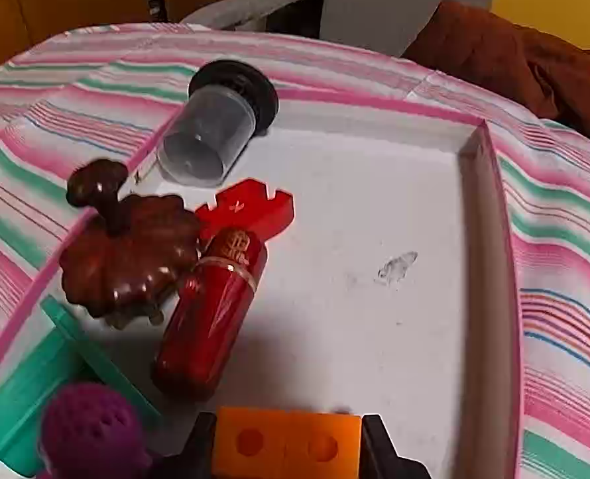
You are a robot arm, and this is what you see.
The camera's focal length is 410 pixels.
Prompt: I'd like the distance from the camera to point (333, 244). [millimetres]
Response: 191 mm

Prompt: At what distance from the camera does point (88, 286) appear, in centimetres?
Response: 14.0 cm

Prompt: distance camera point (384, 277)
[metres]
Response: 0.176 m

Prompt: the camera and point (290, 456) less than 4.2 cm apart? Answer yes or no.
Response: No

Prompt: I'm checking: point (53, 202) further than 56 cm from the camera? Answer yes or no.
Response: No

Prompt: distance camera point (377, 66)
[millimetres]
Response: 353 mm

